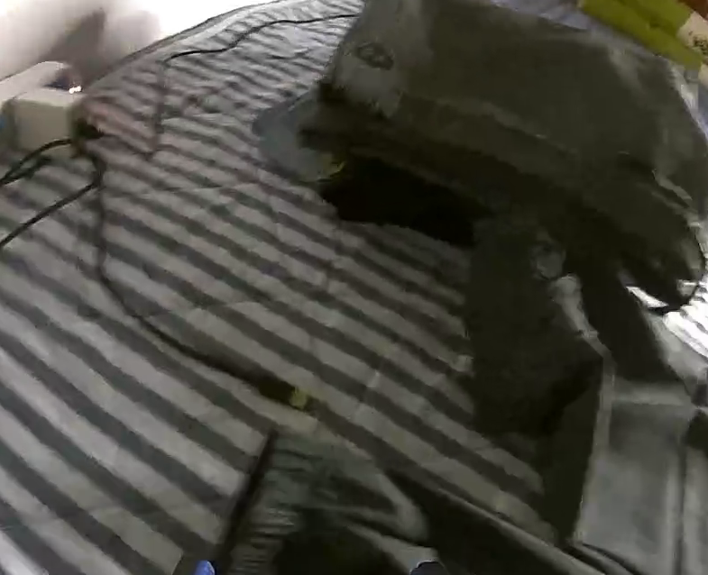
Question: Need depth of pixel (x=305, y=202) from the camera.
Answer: 384 millimetres

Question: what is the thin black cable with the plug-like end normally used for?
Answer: it's normally used to carry power or data between devices.

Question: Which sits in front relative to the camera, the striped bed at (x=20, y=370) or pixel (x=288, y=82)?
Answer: the striped bed at (x=20, y=370)

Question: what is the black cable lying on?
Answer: it's lying on the striped fabric.

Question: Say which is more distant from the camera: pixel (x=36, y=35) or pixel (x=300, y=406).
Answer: pixel (x=36, y=35)

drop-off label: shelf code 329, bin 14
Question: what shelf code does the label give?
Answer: the label gives shelf code 329.

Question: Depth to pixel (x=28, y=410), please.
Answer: 234 millimetres

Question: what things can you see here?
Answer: striped fabric, black cables, a white plug or adapter, a dark bag-like item, dark fabric or clothing

